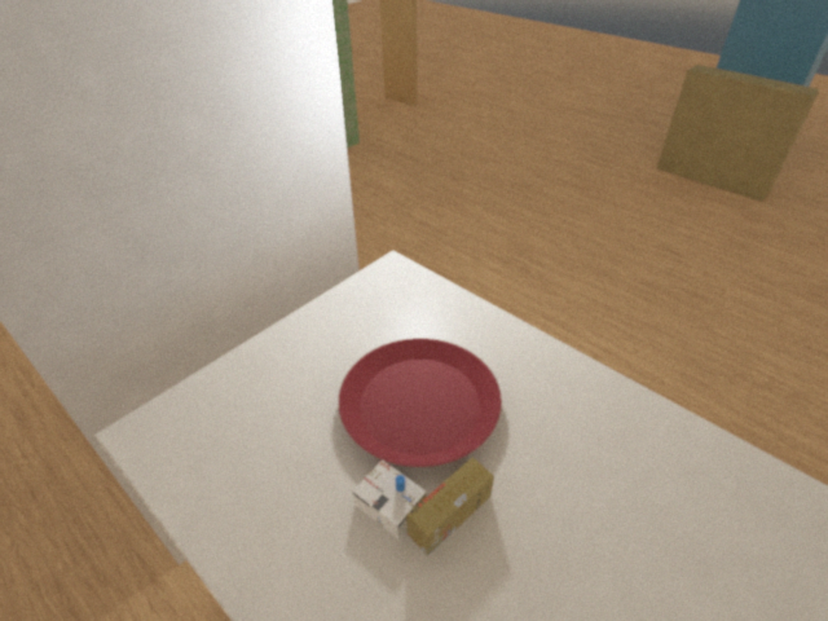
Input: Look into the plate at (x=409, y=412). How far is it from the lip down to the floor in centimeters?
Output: 1.9 cm
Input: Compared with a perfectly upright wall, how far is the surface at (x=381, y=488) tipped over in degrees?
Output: 90 deg
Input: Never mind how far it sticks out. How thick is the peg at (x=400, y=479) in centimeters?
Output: 1.2 cm
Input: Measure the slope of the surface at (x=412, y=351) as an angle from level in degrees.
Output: 36 deg
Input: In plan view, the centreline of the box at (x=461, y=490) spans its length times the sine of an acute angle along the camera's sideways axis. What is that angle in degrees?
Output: 49 deg
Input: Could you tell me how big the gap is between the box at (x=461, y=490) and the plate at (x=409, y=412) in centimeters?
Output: 1.8 cm
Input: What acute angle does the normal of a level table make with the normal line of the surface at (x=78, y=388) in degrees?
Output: 90 deg
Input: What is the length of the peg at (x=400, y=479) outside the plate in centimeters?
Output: 1.9 cm
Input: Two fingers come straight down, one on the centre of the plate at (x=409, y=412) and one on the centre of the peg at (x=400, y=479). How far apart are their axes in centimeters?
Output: 15.1 cm
